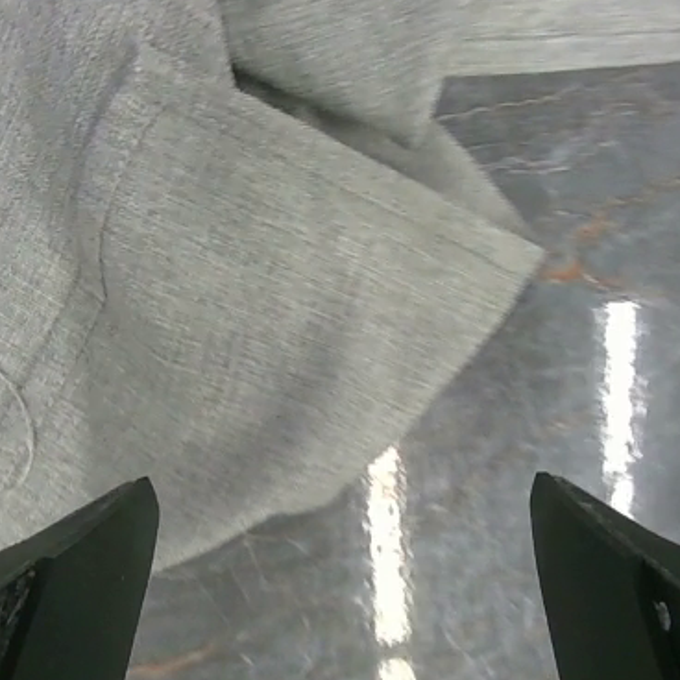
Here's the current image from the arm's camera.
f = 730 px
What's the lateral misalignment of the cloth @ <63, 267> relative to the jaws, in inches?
Maybe 3.1 in left.

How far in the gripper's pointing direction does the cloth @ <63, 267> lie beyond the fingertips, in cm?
7.8 cm or so.

